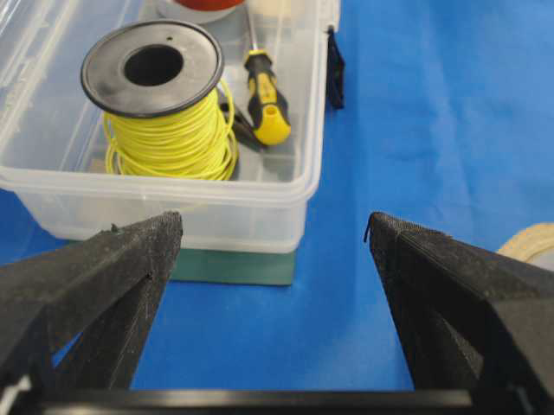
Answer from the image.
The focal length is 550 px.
From the camera's point of view, which is nearer: the surface at <544, 102> or the surface at <14, 242>? Tell me briefly.
The surface at <14, 242> is the nearer one.
Is the surface at <467, 179> more distant from the camera than 200 millimeters?
yes
how far away is the surface at <473, 383> from the camera in this shot
Tell me briefly.
Looks like 118 millimeters.
